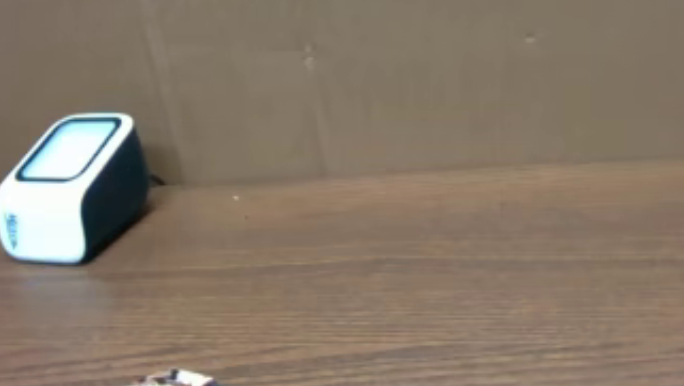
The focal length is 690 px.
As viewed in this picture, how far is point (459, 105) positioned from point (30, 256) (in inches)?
15.05

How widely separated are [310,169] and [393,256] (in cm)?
18.6

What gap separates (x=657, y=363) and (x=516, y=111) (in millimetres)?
287

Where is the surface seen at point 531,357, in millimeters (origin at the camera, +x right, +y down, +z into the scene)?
(106, 92, 381)

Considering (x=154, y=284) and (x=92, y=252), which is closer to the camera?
(x=154, y=284)

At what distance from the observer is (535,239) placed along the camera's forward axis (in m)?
0.495

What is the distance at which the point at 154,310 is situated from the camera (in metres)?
0.490

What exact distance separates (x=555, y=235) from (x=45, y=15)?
500 millimetres

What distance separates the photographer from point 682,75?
1.814 ft

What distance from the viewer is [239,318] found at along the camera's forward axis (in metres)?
0.464

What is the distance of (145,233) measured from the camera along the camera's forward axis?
1.990 feet

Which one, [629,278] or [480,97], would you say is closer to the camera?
[629,278]

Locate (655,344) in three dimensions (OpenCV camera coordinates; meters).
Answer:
(0.174, 0.084, 0.373)

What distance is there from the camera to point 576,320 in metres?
0.403

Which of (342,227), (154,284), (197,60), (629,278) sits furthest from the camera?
(197,60)

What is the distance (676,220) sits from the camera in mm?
486

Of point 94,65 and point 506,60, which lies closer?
point 506,60

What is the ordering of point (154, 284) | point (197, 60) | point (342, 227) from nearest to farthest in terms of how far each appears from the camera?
1. point (154, 284)
2. point (342, 227)
3. point (197, 60)

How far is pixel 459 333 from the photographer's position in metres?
0.411

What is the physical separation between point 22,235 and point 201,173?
0.176m

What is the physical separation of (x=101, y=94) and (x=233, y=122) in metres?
0.135

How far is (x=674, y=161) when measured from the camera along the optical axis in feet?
1.894

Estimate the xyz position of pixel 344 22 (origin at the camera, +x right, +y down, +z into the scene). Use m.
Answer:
(0.003, -0.147, 0.597)
